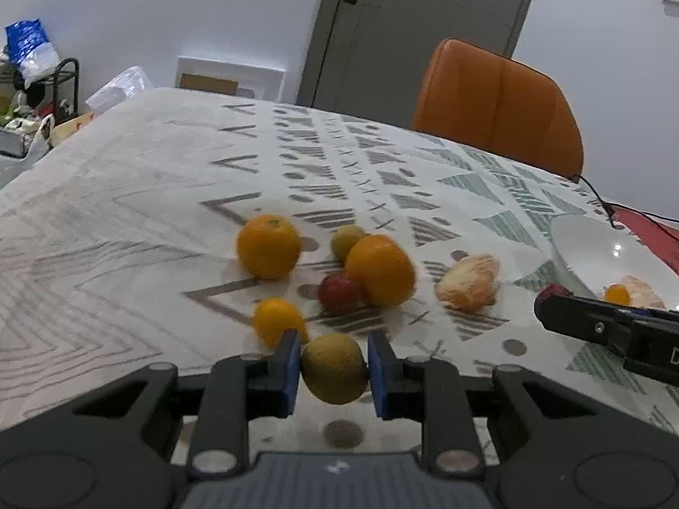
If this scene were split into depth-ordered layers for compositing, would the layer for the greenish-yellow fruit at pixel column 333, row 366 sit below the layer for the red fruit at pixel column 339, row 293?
No
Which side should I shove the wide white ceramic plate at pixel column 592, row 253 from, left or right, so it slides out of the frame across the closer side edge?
Left
